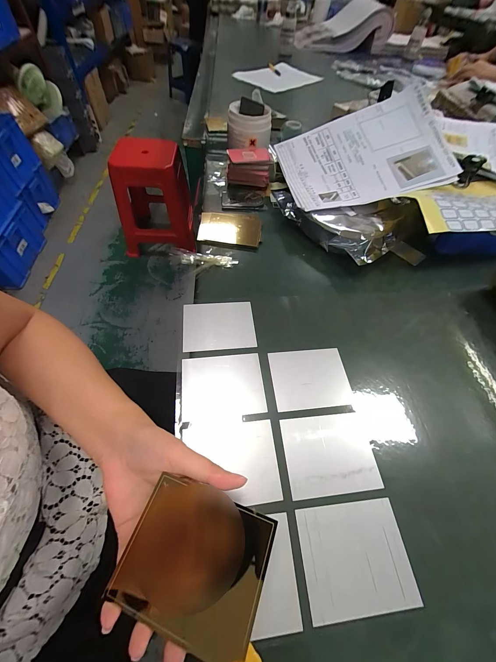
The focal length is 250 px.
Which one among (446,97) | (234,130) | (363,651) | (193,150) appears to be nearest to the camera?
(363,651)

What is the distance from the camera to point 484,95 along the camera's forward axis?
0.688 m

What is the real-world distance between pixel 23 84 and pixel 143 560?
2.378 meters

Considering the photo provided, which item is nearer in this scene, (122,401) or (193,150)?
(122,401)

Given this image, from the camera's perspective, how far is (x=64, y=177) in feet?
5.795

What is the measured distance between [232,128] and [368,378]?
22.28 inches

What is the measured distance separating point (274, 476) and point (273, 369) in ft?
0.402

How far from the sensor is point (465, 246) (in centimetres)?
45.2

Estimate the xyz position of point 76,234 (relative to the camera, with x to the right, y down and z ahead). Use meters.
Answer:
(-1.033, -0.581, 1.540)

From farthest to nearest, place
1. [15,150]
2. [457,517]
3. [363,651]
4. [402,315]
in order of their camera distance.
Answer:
[15,150] → [402,315] → [457,517] → [363,651]

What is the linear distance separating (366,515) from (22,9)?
2622 millimetres

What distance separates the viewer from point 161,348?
45.44 inches

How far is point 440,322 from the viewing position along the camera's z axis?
38.6 centimetres

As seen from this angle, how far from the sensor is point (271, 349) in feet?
1.125

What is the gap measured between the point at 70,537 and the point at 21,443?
0.150m

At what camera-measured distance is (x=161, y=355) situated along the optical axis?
3.745 ft

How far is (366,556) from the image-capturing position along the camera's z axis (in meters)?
0.230

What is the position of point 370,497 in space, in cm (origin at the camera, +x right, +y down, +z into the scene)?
(12.7, 17.1, 25.5)

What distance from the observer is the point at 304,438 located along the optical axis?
0.286 metres

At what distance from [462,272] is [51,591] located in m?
0.734

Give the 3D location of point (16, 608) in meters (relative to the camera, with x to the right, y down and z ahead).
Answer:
(-0.227, 0.274, 0.248)

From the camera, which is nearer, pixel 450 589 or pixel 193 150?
pixel 450 589

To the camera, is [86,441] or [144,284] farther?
[144,284]
